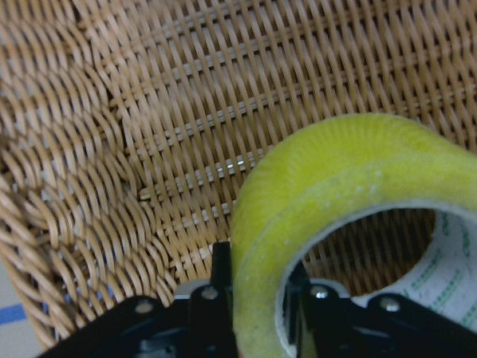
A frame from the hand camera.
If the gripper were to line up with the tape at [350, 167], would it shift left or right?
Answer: right
